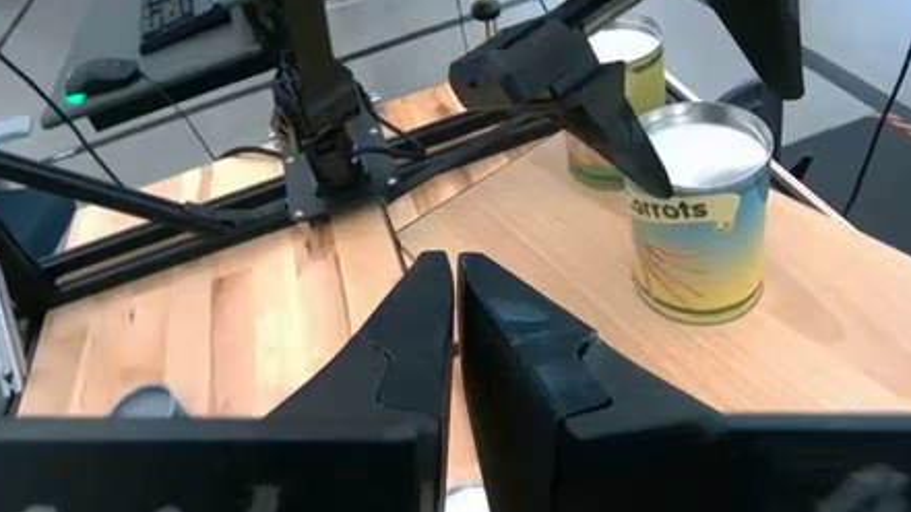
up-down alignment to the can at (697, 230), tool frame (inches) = 3.5 down
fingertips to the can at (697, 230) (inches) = 9.8
